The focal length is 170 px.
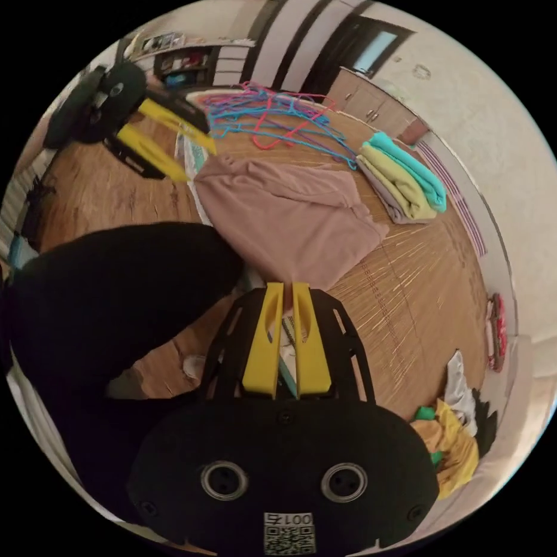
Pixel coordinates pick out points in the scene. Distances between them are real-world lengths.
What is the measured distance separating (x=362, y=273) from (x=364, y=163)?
33.8cm

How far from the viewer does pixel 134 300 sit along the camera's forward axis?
0.13 metres

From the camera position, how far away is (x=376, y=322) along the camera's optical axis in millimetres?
249

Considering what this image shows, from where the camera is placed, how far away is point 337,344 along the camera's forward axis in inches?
2.83

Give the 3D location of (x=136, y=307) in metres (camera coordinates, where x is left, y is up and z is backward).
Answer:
(0.146, -0.028, -0.136)

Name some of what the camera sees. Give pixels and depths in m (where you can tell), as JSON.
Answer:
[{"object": "shirt", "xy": [288, 212]}, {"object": "mat", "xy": [407, 292], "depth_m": 0.307}]

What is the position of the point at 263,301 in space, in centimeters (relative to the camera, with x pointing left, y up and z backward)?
(0.9, -1.4, -9.8)

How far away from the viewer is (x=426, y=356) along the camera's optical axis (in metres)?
0.28

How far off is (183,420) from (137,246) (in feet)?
0.56

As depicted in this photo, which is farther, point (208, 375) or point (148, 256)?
point (148, 256)

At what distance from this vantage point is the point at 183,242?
175 mm

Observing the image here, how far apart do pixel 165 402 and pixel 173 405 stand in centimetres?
1.5

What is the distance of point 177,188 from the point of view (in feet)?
2.67

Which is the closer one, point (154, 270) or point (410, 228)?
point (154, 270)

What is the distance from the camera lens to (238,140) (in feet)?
0.95

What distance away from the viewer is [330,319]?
84mm

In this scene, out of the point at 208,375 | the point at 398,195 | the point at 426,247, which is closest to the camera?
the point at 208,375

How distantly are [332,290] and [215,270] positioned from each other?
0.551 feet
